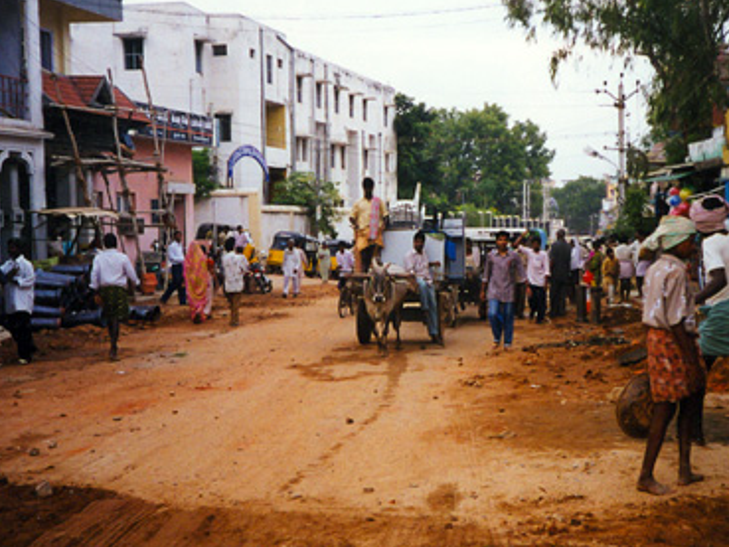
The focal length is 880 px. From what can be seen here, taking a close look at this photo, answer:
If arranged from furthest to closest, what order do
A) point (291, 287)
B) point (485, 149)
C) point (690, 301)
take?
point (485, 149)
point (291, 287)
point (690, 301)

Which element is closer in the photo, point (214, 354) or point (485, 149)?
point (214, 354)

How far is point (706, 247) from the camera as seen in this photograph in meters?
7.06

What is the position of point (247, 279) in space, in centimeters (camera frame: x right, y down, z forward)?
(-378, 18, 2897)

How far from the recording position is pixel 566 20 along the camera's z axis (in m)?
26.1

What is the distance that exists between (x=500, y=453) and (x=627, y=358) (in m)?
5.03

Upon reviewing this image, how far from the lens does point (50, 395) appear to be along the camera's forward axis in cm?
1082

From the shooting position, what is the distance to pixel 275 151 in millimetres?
48452

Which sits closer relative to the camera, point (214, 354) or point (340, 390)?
point (340, 390)

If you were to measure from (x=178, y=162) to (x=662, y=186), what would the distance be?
19356 millimetres

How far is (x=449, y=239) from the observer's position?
63.4ft

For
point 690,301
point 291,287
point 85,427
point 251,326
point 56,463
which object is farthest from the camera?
point 291,287

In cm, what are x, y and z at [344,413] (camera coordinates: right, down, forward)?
(-20, 148, 937)

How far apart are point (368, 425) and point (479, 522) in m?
3.18

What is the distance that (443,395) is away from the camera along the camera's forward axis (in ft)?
33.9

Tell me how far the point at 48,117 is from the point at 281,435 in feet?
62.7

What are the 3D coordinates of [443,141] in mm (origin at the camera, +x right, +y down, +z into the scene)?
(6463, -10802, 71012)

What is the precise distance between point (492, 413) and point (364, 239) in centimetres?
685

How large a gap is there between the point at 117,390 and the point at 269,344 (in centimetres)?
473

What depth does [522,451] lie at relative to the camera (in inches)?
295

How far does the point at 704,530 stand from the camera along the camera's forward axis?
5.29 meters

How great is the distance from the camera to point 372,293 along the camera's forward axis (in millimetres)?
14143
